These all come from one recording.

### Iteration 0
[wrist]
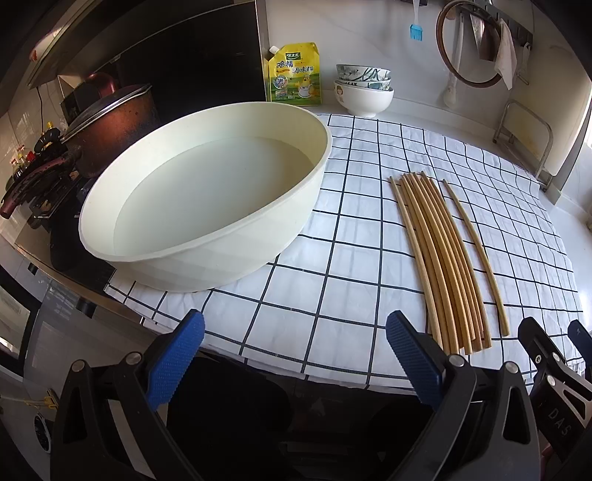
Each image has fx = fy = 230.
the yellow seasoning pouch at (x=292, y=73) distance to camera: 43 centimetres
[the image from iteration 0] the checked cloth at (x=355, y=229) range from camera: 23 centimetres

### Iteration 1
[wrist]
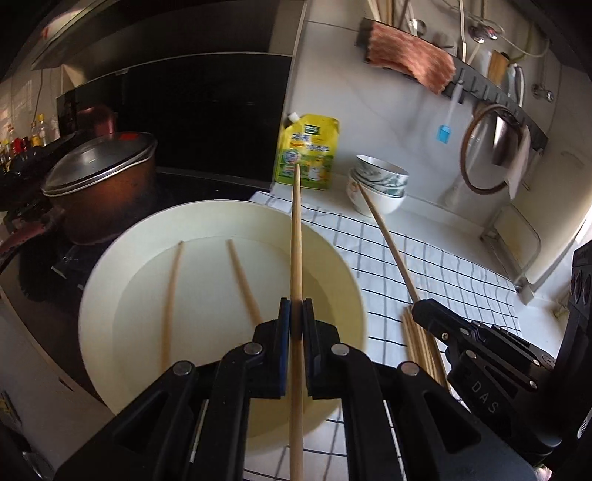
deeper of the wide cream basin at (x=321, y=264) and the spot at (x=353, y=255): The spot at (x=353, y=255)
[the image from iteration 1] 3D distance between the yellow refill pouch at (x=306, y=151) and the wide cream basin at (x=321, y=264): 32 centimetres
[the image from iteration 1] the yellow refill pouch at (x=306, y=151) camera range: 49 centimetres
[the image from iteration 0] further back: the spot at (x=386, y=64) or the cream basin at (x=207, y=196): The spot at (x=386, y=64)
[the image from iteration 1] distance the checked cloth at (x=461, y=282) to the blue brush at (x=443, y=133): 32 centimetres
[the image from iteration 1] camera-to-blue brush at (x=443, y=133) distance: 36 centimetres
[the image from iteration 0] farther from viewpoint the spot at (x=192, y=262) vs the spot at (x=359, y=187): The spot at (x=359, y=187)
